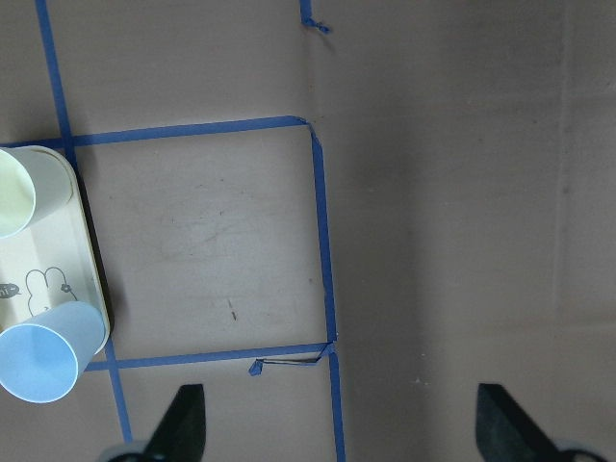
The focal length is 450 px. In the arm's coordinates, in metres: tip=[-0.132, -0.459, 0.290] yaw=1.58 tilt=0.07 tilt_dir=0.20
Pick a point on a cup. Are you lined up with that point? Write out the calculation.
Cup: pixel (48, 350)
Where the gripper would land: (320, 237)
Gap right in the image ≈ -0.278 m
Gap up in the image ≈ -0.107 m
Image right, in the arm's axes = (cos(yaw), sin(yaw)) = (cos(1.58), sin(1.58)) = (-0.009, 1.000)
Image up, in the arm's axes = (-sin(yaw), cos(yaw)) = (-1.000, -0.009)
Move = gap right * image right + gap up * image up = -0.278 * (-0.009, 1.000) + (-0.107) * (-1.000, -0.009) = (0.110, -0.277) m
Target = tip + move = (-0.132, -0.459) + (0.110, -0.277) = (-0.022, -0.736) m
Length of the move = sqrt(0.110^2 + (-0.277)^2) = 0.298 m
Lined up (within 0.02 m)? 0.298 >= 0.02, so no
